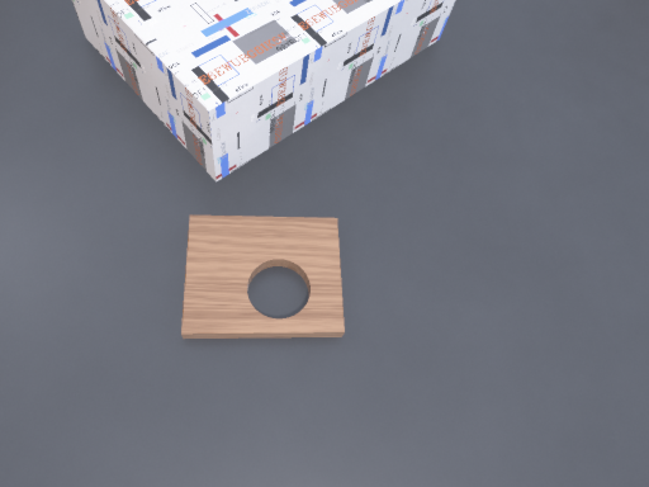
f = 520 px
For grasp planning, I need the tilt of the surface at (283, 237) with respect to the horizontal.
0°
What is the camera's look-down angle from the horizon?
64°
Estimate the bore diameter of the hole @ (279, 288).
3 cm
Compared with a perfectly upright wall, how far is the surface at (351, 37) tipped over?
1°
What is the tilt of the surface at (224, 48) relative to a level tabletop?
0°
